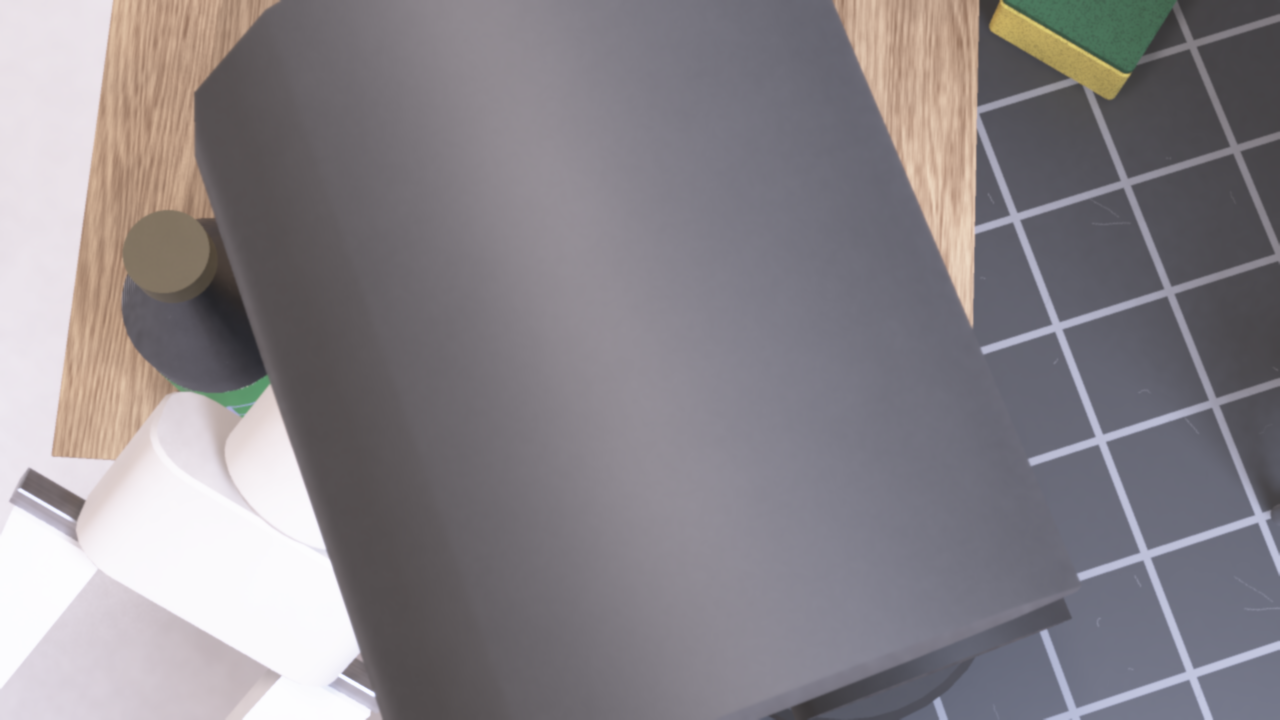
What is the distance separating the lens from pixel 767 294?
24.4 cm

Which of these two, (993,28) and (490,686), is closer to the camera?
(490,686)

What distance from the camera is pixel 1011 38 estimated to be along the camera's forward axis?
87.6 centimetres

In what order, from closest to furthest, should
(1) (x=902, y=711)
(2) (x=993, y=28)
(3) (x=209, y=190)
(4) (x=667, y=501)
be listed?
(4) (x=667, y=501)
(3) (x=209, y=190)
(1) (x=902, y=711)
(2) (x=993, y=28)

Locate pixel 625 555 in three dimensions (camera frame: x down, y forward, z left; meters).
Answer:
(0.024, 0.233, 0.002)

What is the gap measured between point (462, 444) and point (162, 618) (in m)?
1.417

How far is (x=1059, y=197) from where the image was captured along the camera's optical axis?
0.865 m

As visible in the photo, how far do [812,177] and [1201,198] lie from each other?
65.7cm

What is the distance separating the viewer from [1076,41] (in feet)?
2.765

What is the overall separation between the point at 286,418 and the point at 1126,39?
0.641 meters

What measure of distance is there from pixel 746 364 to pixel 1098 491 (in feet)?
2.056

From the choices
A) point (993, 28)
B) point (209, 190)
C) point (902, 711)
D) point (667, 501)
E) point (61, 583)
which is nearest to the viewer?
point (667, 501)

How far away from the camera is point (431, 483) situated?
0.804 ft

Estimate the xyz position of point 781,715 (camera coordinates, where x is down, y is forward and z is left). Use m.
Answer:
(0.148, 0.776, -0.059)

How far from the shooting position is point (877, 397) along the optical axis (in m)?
0.245

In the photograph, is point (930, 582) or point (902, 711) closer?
point (930, 582)

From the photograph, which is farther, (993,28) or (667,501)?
(993,28)

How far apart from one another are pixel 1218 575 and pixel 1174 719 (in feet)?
0.220

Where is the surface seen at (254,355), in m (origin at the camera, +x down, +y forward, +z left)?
(-0.002, 0.695, 0.144)

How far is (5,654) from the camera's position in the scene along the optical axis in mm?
557

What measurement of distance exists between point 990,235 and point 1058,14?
0.104 meters

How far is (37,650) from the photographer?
5.199ft

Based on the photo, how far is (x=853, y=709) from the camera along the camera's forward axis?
0.774 m
